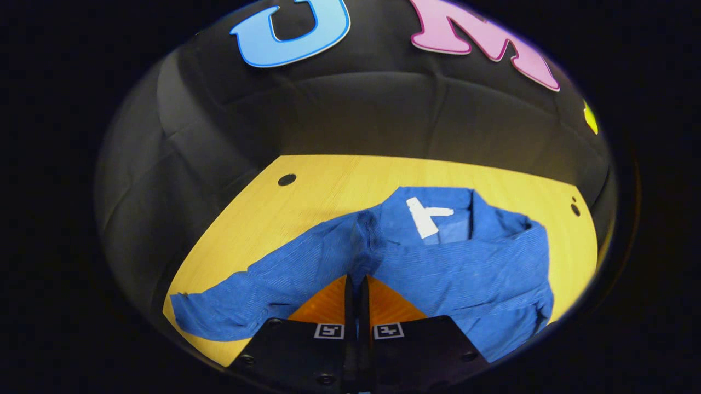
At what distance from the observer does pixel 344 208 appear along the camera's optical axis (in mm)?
339

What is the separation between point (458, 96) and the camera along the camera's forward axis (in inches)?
9.63

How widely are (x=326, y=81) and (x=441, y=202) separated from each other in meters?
0.38

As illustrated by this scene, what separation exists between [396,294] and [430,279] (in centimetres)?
12.7

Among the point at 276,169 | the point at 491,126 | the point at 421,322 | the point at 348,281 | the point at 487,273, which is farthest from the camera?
the point at 276,169

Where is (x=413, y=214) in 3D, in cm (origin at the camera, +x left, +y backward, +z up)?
(-10.9, -30.1, -2.6)

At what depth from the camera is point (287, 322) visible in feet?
0.21

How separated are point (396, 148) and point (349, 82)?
0.717 ft

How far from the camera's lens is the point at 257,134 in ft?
1.60

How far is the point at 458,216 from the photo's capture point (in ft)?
0.91

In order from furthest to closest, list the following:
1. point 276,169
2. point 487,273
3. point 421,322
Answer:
point 276,169
point 487,273
point 421,322

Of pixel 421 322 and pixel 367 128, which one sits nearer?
pixel 421 322

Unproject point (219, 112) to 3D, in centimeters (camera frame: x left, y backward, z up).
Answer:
(46.1, -39.9, 35.1)

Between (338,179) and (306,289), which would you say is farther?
(338,179)

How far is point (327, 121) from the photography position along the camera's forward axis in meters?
0.40

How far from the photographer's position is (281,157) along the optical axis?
0.56m

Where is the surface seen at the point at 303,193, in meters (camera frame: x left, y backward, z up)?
(0.113, -0.394, 0.021)

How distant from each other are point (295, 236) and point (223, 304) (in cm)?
20.9

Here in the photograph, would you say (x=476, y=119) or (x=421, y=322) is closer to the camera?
(x=421, y=322)

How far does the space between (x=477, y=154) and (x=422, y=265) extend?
34.4 cm

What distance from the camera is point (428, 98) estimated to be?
27.9cm

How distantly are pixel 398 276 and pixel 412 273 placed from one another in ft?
0.06

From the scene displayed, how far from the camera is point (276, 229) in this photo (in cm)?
32.0
